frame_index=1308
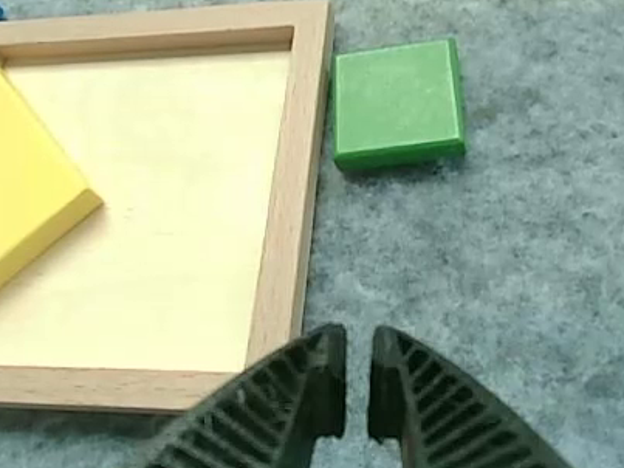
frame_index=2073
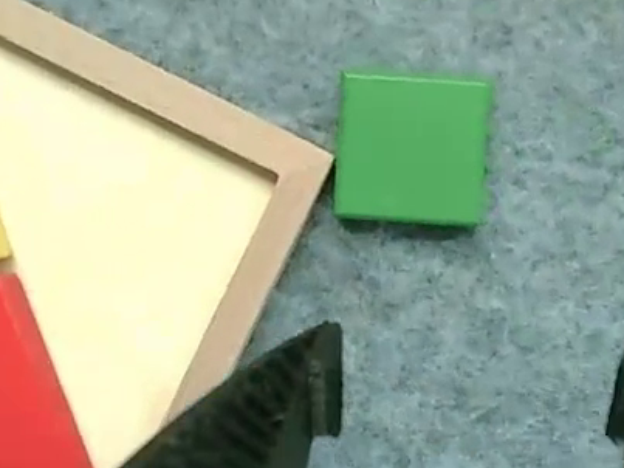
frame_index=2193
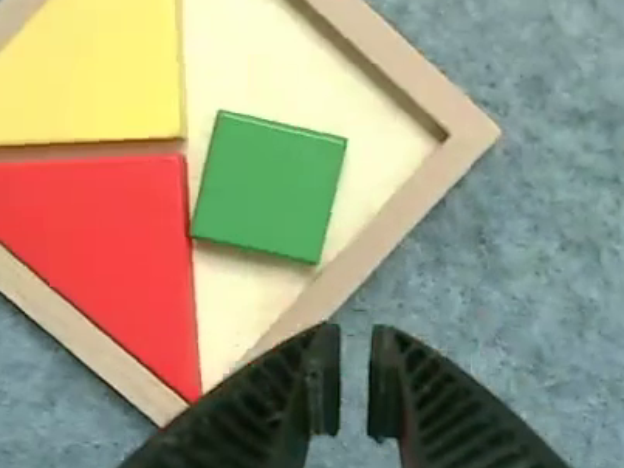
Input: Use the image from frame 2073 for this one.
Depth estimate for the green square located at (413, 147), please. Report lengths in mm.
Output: 161 mm
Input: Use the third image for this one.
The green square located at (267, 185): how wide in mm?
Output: 35 mm
